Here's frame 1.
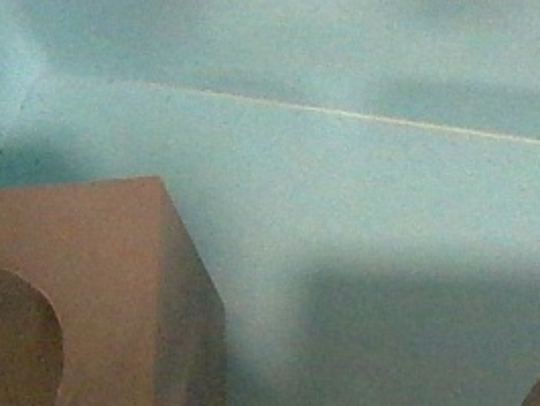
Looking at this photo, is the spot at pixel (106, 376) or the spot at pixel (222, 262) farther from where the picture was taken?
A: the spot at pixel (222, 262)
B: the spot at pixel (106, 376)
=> A
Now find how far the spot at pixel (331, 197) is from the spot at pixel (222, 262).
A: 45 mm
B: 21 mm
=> A
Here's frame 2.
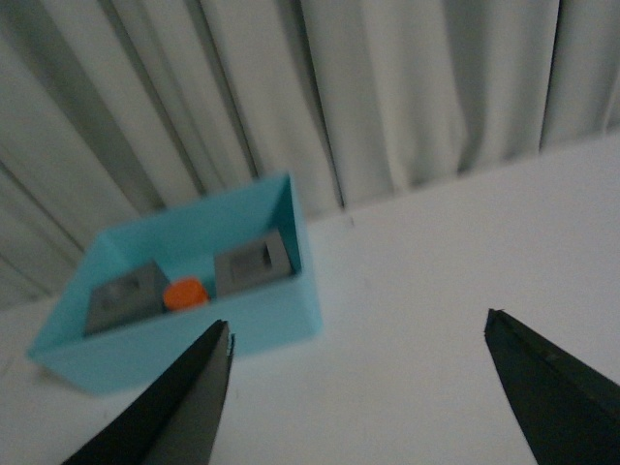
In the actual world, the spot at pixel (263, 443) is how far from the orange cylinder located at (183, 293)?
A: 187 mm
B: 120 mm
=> A
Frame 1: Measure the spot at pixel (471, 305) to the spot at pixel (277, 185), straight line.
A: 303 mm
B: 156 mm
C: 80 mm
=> C
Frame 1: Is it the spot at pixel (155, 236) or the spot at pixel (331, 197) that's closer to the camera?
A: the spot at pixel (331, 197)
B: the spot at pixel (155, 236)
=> B
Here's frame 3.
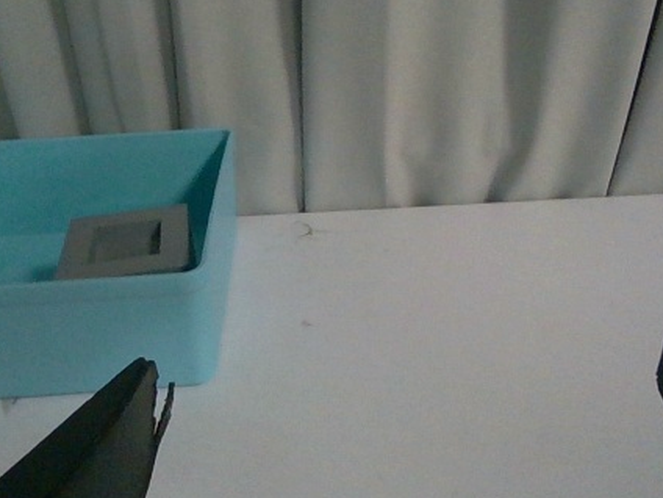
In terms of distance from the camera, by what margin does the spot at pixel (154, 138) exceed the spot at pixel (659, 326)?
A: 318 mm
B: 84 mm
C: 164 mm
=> B
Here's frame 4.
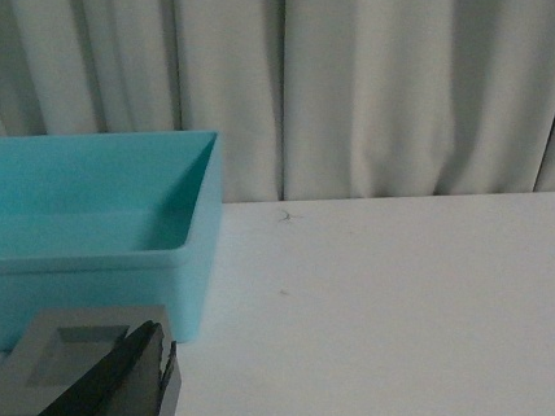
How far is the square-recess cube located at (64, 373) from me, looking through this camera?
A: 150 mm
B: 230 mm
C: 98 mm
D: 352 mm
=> D
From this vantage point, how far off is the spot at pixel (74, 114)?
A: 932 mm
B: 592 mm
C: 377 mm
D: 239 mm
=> B
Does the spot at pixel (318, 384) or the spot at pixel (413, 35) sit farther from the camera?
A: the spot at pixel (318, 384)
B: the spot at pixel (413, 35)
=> B
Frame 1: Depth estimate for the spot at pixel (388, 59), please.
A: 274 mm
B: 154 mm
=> A
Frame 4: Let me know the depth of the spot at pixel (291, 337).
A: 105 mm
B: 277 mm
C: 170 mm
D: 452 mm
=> D
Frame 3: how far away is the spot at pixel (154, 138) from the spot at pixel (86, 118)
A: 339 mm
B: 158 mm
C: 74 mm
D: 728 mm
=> C
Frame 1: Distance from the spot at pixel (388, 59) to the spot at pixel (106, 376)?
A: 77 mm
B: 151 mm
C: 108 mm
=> B
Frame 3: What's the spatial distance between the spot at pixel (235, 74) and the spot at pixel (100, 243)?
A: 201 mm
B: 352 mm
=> A
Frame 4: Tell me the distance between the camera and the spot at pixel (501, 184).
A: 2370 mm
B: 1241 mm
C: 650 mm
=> C
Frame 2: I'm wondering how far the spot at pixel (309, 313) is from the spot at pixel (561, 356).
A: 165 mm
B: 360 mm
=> B
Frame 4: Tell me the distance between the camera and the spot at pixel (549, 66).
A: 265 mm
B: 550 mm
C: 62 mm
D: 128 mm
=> B
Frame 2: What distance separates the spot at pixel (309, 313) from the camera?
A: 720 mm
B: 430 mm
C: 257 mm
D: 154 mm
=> B
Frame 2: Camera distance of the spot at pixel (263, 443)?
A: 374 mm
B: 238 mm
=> A
